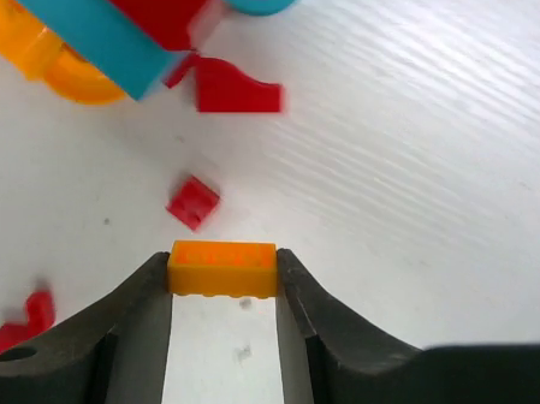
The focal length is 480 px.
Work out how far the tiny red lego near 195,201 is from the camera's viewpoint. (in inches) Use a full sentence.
From the lens, the tiny red lego near 195,201 is about 7.6 in away.
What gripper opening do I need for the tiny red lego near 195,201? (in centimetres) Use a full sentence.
A grasp on the tiny red lego near 195,201 requires a jaw opening of about 1.5 cm.
